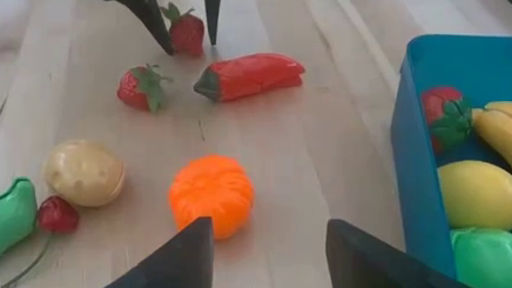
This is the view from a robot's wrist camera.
Q: Which side of the teal tupperware at 413,146, left or right from the camera's view, can a gripper come in from sideways with no risk of bumping the cherry at 59,214?
a) left
b) right
A: b
Q: To drag the tan potato at 85,172 away from the teal tupperware at 413,146, should I pull it leftward in the picture?
a) yes
b) no
A: a
Q: If pixels are streamed from the bottom row upward, does the lemon at 483,193 arrive before the teal tupperware at 413,146?
a) no
b) yes
A: b
Q: Cropping in from just one edge, from which edge, top or bottom, would the teal tupperware at 413,146 survive longer than the lemon at 483,193?
a) bottom
b) top
A: a
